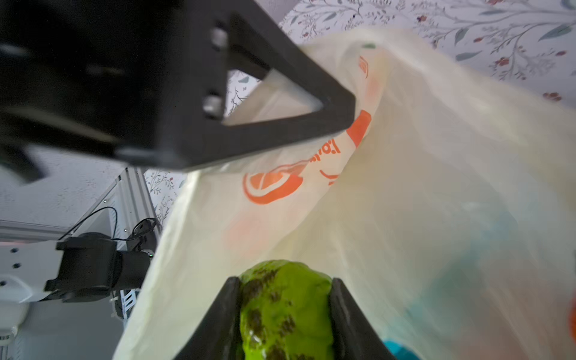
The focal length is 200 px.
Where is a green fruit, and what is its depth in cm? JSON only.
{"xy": [285, 311], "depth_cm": 6.7}
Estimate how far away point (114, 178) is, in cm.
57.1
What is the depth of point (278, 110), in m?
0.09
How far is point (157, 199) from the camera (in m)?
0.47
